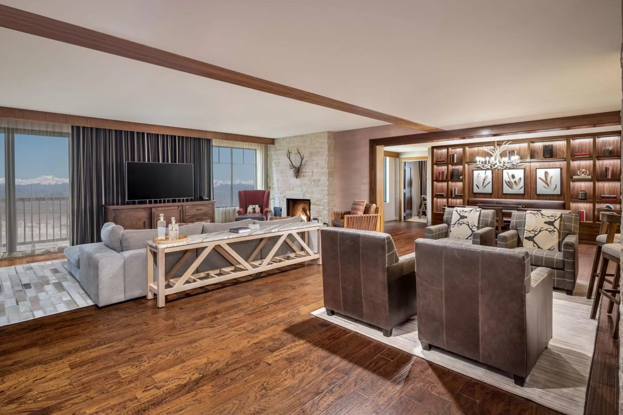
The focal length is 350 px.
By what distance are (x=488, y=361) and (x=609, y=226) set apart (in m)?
1.69

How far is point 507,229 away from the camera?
810 centimetres

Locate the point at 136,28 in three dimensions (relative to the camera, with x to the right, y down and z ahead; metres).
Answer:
(-1.29, -1.32, 2.60)

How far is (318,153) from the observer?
8446 mm

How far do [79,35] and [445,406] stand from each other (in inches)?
138

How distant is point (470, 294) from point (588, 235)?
21.9 ft

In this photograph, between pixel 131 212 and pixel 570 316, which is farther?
pixel 131 212

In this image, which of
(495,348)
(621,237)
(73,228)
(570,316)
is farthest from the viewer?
(73,228)

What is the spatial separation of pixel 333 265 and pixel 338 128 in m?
5.49

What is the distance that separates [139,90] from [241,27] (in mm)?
2605

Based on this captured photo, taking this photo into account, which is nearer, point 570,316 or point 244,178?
point 570,316

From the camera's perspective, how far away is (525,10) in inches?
91.5

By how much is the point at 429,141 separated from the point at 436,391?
623 cm

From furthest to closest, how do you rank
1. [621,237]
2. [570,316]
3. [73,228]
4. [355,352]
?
[73,228] → [570,316] → [355,352] → [621,237]

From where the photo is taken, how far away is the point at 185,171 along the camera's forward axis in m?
7.89

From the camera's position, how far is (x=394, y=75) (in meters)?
3.76

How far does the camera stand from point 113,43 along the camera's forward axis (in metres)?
2.80

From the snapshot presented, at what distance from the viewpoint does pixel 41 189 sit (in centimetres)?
621

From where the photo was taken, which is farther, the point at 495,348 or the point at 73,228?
the point at 73,228

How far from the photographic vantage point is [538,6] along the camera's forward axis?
227 cm

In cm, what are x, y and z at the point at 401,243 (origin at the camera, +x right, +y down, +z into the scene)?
(175, 70, 675)

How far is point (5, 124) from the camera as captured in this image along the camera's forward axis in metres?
5.79

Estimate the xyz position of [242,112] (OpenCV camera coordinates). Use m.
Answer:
(-1.20, -1.64, 6.06)
